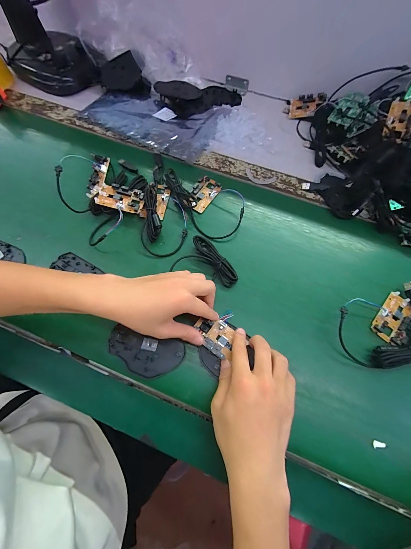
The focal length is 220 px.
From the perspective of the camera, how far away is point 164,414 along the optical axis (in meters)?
0.291

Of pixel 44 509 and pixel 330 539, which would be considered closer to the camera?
pixel 44 509

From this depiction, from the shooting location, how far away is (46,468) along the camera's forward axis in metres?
0.324

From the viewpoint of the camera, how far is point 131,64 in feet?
1.694

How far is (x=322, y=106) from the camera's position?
494 millimetres

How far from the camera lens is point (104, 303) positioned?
252 millimetres

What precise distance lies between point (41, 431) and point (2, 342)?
16.3cm

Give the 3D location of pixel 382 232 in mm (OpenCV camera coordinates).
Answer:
(324, -77, 406)

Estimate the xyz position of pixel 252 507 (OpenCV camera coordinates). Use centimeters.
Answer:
(4.4, 21.5, 20.4)

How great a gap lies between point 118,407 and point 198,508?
2.976 feet

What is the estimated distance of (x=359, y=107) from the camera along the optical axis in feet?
1.435

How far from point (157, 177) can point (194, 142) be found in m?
0.121

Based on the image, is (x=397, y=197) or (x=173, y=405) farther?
(x=397, y=197)

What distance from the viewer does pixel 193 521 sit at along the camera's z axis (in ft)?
2.718

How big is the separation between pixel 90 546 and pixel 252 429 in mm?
327

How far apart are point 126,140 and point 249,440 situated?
0.571 meters

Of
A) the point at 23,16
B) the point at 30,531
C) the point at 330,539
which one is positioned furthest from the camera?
the point at 23,16

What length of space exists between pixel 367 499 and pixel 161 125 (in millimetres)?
710

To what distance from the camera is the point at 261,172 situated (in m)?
0.456

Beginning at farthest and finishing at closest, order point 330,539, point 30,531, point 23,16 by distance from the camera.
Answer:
point 23,16, point 330,539, point 30,531

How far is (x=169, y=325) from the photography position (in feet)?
0.908

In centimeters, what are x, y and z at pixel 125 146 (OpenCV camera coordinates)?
(-17.5, -27.8, 48.2)
